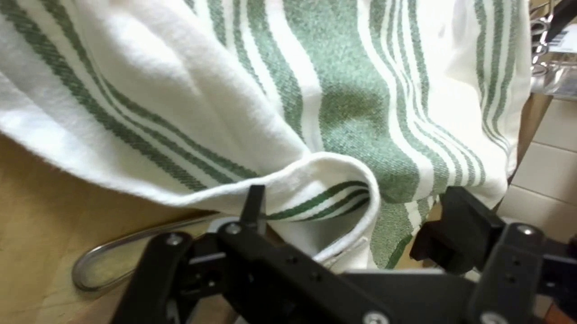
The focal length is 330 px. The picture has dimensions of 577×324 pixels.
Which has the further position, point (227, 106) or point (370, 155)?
point (370, 155)

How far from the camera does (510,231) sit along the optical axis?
0.375ft

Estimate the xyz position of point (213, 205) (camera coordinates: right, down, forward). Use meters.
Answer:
(-0.037, 0.021, 0.159)

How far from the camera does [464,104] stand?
277mm

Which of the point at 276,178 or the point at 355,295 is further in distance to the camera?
the point at 276,178

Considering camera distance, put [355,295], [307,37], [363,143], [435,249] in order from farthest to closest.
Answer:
1. [435,249]
2. [363,143]
3. [307,37]
4. [355,295]

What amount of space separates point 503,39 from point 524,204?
0.402m

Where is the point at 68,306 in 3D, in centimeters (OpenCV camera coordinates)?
(-10.6, 6.8, 15.7)

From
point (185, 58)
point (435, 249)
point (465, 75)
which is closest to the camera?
point (185, 58)

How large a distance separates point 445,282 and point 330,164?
0.090 metres

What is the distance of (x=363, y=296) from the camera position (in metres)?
0.075

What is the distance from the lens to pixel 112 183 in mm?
139

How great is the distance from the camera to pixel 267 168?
165mm

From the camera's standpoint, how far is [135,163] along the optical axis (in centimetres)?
14.8

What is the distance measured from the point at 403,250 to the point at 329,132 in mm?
213

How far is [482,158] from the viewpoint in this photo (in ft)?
0.882

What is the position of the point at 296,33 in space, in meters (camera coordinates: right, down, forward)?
(0.003, -0.070, 0.179)

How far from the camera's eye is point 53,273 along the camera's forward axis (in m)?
0.149

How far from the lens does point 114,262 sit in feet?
0.535

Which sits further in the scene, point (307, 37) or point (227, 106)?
point (307, 37)

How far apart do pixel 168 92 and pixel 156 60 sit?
0.042 feet

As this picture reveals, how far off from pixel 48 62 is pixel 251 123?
7.8cm

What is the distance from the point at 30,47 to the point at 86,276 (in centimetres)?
10.3
